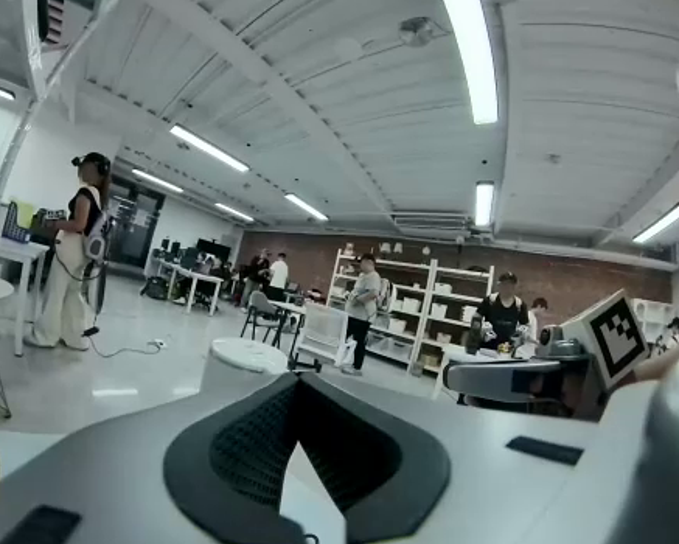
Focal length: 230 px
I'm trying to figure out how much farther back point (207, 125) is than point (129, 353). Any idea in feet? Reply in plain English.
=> 3.5 ft more distance.
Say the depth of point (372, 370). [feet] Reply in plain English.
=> Approximately 12.6 ft.
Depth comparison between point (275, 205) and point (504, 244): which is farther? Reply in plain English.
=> Looks like point (275, 205).
